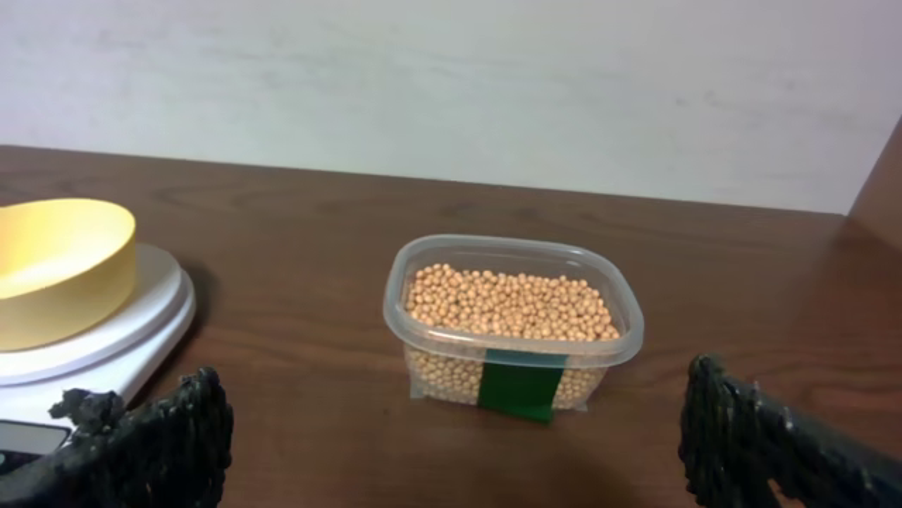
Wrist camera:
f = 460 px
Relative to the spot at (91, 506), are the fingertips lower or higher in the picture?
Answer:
Higher
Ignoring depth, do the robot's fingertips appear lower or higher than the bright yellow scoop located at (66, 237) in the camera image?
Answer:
Lower
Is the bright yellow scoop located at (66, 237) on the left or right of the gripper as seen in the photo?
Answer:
Left
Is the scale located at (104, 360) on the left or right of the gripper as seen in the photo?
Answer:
Left
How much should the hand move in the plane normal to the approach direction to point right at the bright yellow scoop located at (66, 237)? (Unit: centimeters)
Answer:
27.2 cm to the left, then 5.4 cm down
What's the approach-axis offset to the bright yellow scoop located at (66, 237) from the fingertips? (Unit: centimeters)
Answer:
22.3 cm
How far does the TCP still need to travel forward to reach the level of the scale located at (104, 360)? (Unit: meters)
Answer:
0.151 m
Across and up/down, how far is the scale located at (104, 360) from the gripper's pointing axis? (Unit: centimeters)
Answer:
21.0 cm to the left, then 10.5 cm down
